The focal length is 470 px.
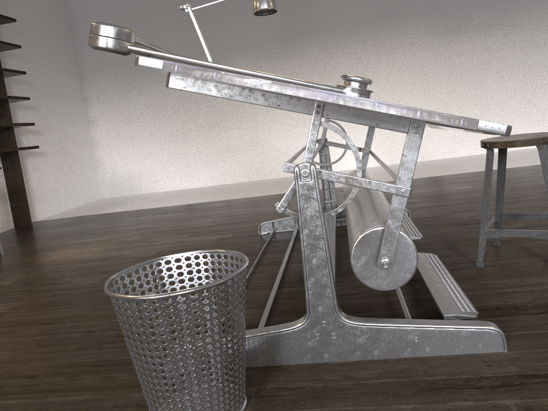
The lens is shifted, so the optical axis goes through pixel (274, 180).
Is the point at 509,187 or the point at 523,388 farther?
the point at 509,187

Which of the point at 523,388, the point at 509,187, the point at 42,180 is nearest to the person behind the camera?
the point at 523,388

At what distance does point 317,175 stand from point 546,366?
760mm

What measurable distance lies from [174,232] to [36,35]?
12.2 ft

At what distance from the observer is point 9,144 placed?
16.0ft

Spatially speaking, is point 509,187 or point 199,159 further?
point 199,159

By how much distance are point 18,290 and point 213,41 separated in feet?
14.8

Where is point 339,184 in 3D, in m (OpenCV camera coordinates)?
(0.69, 0.04, 5.00)

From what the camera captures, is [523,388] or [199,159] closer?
[523,388]

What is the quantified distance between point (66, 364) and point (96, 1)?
6005 millimetres

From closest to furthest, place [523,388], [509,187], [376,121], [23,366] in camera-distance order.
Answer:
[523,388]
[376,121]
[23,366]
[509,187]

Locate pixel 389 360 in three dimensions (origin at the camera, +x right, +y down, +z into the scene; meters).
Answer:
(0.33, 0.51, 1.34)

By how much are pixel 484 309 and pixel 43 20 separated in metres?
6.13

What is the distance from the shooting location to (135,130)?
6.62m

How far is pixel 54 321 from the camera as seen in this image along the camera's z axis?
2.01 meters

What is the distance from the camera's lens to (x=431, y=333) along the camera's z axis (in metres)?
1.32

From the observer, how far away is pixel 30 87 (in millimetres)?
5525

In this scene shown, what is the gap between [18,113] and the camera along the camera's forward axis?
5267 millimetres

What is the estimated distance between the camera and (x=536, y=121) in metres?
5.93

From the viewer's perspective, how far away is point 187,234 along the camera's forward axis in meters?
3.47

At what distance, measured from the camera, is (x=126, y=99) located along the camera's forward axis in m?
6.58

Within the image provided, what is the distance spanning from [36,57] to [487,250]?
18.0ft

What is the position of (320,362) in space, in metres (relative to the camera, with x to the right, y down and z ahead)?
(0.13, 0.53, 1.37)
